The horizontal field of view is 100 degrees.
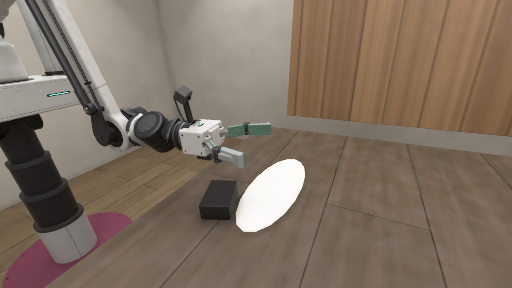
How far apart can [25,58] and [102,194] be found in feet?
3.908

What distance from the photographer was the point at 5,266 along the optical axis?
1.215 metres

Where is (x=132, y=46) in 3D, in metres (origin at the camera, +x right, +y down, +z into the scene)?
(-1.355, -1.069, 2.375)

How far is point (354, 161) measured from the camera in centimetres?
61.8

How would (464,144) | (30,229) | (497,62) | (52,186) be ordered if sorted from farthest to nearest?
(464,144)
(30,229)
(52,186)
(497,62)

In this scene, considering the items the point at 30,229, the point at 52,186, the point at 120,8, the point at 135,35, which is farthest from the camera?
the point at 135,35

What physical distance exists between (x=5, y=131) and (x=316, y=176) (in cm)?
99.5

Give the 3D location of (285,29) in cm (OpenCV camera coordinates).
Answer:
(27.3, -106.1, 200.8)

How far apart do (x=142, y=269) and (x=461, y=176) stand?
715 millimetres

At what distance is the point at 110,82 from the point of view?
2.230 meters

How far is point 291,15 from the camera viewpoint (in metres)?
1.940

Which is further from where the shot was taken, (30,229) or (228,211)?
(30,229)

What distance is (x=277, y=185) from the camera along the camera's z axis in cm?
52.2

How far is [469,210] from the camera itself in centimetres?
42.4

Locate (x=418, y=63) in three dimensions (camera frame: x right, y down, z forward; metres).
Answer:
(0.577, -0.286, 0.768)

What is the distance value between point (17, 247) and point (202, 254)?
1749mm

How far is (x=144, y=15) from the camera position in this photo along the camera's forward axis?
8.017 ft

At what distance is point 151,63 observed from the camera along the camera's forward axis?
2609mm

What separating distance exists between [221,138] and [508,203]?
598 millimetres

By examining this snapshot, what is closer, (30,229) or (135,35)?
(30,229)

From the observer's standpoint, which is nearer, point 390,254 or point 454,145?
point 390,254

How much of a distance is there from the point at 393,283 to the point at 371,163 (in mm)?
356

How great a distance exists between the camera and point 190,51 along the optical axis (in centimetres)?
258.1
